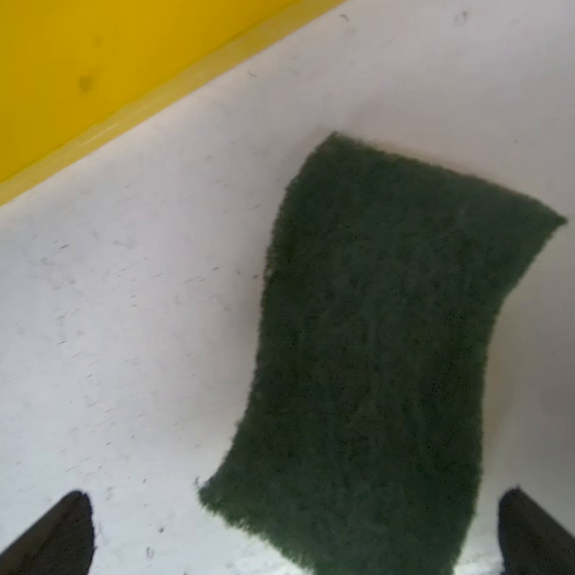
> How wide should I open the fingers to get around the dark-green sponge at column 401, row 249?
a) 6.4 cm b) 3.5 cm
a
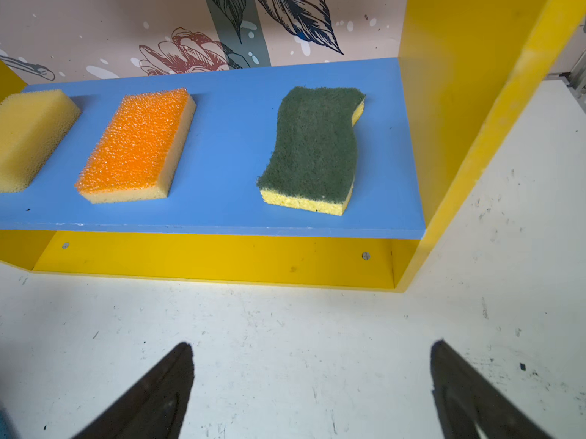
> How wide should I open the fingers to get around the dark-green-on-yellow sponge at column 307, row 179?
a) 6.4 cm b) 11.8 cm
a
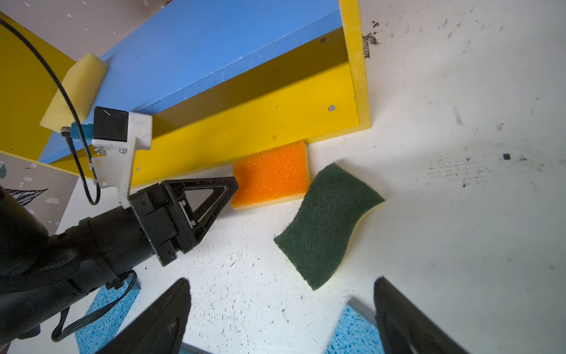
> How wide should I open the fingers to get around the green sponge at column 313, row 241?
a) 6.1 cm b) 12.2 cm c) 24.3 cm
a
